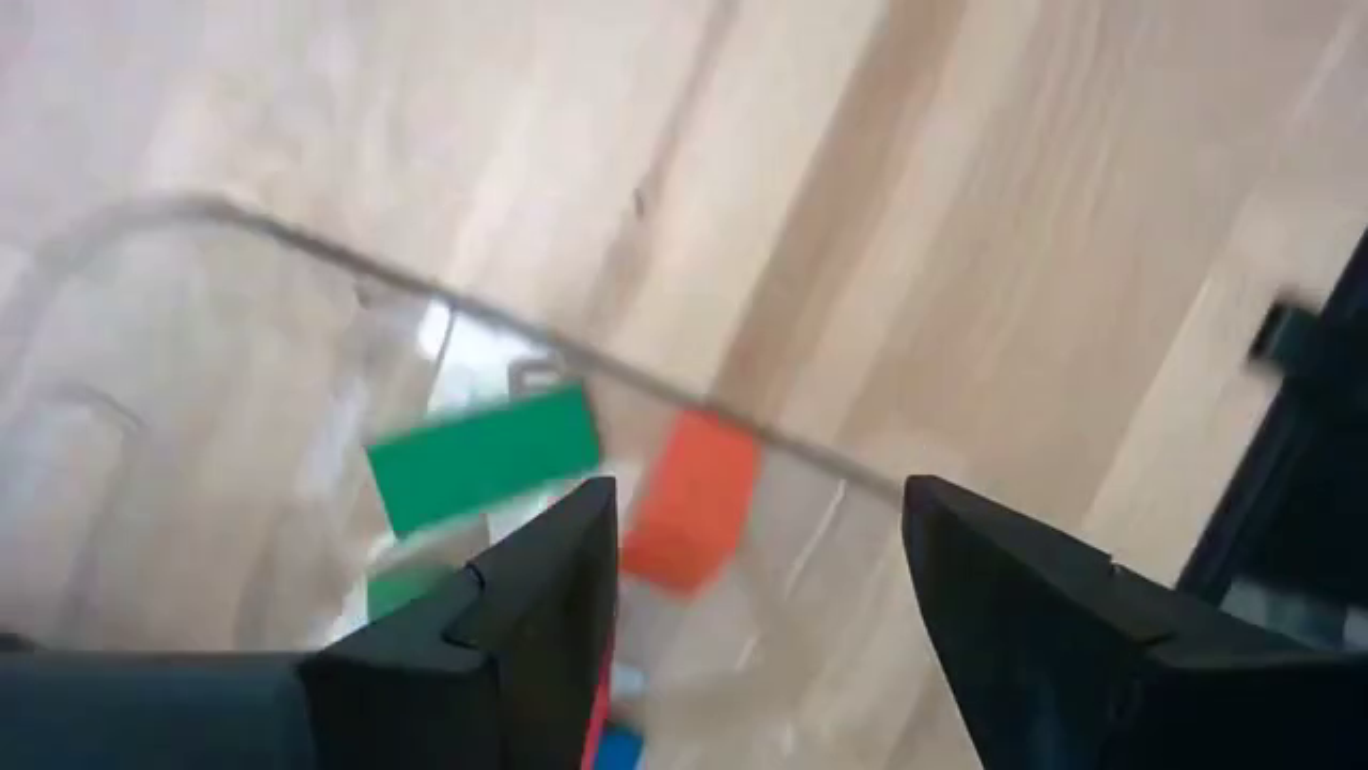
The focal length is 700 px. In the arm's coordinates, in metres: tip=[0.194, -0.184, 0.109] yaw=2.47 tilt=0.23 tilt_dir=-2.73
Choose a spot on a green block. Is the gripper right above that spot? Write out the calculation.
Green block: pixel (486, 454)
Spot straight below the gripper: (681, 394)
Gap right in the image ≈ -0.061 m
Gap up in the image ≈ -0.014 m
Image right, in the arm's axes = (cos(yaw), sin(yaw)) = (cos(2.47), sin(2.47)) = (-0.783, 0.622)
Image up, in the arm's axes = (-sin(yaw), cos(yaw)) = (-0.622, -0.783)
Move = gap right × image right + gap up × image up = -0.061 × (-0.783, 0.622) + (-0.014) × (-0.622, -0.783) = (0.056, -0.027) m
Target = tip + move = (0.194, -0.184) + (0.056, -0.027) = (0.250, -0.211) m
Length of the move = √(0.056² + (-0.027)²) = 0.062 m
Lined up (within 0.02 m)? 0.062 ≥ 0.02, so no
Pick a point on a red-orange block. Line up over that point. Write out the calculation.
Red-orange block: pixel (695, 497)
Spot straight below the gripper: (681, 394)
Gap right in the image ≈ 0.001 m
Gap up in the image ≈ -0.027 m
Image right, in the arm's axes = (cos(yaw), sin(yaw)) = (cos(2.47), sin(2.47)) = (-0.783, 0.622)
Image up, in the arm's axes = (-sin(yaw), cos(yaw)) = (-0.622, -0.783)
Move = gap right × image right + gap up × image up = 0.001 × (-0.783, 0.622) + (-0.027) × (-0.622, -0.783) = (0.016, 0.022) m
Target = tip + move = (0.194, -0.184) + (0.016, 0.022) = (0.210, -0.162) m
Length of the move = √(0.016² + 0.022²) = 0.027 m
Lined up before moving (within 0.02 m)? 0.027 ≥ 0.02, so no
